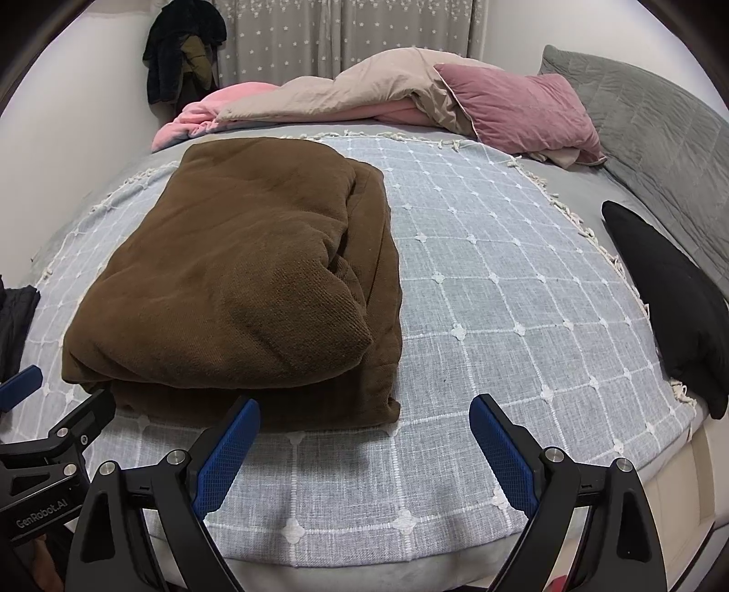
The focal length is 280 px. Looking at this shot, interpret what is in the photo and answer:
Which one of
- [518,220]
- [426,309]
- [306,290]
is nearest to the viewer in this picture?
[306,290]

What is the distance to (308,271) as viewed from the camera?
11.1 cm

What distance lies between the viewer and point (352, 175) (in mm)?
240

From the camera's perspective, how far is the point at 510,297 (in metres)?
0.264

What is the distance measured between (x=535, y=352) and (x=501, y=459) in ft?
0.599

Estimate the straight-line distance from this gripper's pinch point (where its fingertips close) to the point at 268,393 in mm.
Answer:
63

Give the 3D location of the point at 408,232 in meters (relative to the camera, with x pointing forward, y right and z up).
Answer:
(0.324, 0.051, 0.103)

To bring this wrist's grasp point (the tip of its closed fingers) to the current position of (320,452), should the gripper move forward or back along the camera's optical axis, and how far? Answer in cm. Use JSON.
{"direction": "forward", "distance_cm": 3.9}

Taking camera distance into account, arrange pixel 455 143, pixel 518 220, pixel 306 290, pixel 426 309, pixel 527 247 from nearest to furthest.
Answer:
pixel 306 290 < pixel 426 309 < pixel 527 247 < pixel 518 220 < pixel 455 143

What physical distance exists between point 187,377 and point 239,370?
30mm

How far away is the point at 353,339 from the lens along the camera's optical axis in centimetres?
10.6

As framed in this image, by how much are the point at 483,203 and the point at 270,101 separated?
777mm

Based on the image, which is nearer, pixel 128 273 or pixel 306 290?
pixel 306 290

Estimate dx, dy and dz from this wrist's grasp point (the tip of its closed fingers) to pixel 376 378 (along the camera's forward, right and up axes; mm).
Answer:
(32, 6, 2)

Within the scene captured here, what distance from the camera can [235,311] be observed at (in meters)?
0.113

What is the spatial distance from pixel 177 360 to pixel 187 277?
57 millimetres

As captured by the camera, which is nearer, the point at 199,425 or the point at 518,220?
the point at 199,425

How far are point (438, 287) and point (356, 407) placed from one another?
0.156 meters

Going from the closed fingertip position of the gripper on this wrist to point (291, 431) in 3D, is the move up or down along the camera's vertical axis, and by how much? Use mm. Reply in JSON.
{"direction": "down", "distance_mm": 39}

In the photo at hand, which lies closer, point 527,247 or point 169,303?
point 169,303

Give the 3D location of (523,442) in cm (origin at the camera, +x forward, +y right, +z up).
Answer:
(7.4, 5.1, -4.0)

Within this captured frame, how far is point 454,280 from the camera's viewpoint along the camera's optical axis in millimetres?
274

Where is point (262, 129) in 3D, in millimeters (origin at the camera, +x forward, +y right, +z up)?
(692, -322, 597)

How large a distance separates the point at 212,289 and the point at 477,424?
0.444 feet

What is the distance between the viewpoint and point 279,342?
0.356 ft

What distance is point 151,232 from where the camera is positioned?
0.620ft

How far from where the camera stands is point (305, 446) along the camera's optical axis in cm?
17.1
